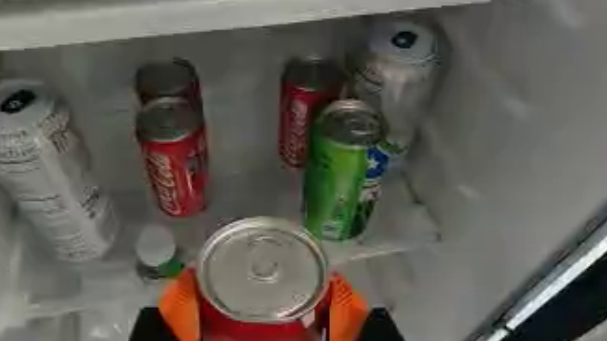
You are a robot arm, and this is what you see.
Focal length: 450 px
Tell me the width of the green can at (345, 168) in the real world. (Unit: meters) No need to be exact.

Maybe 0.06 meters.

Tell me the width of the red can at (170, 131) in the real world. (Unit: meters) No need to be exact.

Maybe 0.05 meters.

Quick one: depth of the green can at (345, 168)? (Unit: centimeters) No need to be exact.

34 centimeters or so.

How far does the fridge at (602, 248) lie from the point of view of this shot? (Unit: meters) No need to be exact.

That's 0.25 meters.

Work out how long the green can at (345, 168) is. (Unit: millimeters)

120 millimeters, roughly.

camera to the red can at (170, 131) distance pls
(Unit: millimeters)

362 millimeters or so.

